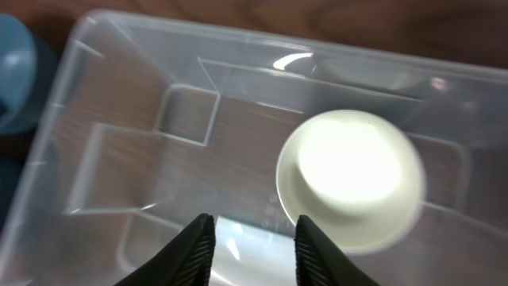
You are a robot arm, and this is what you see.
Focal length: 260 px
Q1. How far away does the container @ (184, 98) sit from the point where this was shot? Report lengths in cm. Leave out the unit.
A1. 33.8

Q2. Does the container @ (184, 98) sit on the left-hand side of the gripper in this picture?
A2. Yep.

